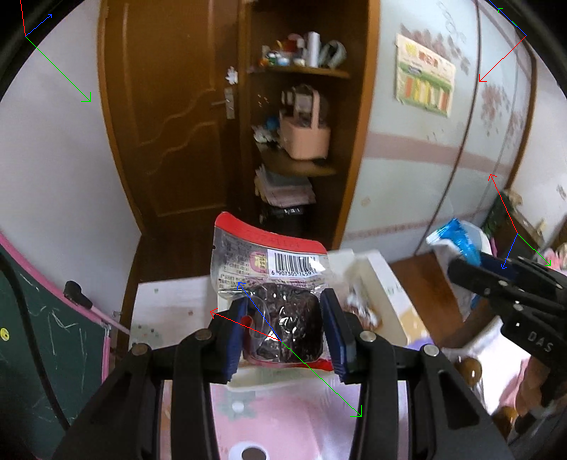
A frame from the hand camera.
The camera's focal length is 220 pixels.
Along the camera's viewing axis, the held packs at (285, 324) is 0.10 metres out.
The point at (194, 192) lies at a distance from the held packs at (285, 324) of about 1.46 metres.
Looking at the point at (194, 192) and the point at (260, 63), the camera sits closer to the point at (260, 63).
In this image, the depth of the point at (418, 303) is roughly 1.18 metres.
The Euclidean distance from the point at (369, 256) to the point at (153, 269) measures 1.34 metres.
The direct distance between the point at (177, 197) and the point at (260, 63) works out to 1.02 metres.
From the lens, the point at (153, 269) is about 1.29 metres away.
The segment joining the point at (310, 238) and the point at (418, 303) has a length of 0.85 metres.
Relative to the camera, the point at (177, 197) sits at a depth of 1.37 metres.
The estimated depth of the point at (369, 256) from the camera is 0.56 metres.
